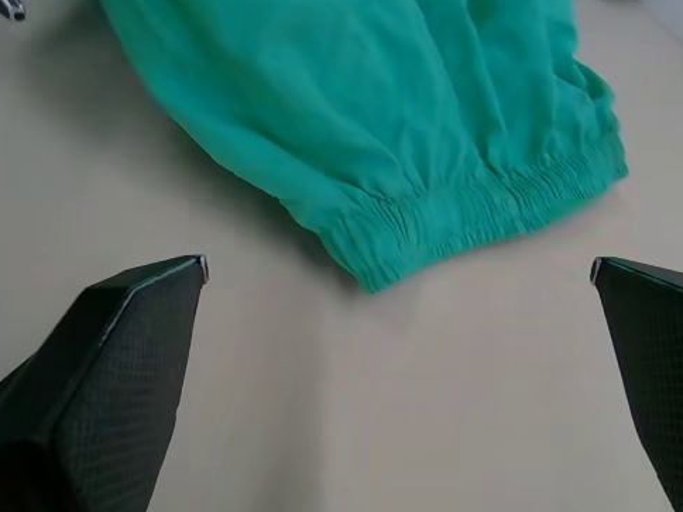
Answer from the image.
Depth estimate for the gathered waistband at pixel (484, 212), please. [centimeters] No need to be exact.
22 cm

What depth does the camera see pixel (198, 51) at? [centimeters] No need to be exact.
17 cm

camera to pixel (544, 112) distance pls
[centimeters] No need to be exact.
25 cm

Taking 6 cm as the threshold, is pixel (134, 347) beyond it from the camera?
yep

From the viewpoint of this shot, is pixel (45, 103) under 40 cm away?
yep

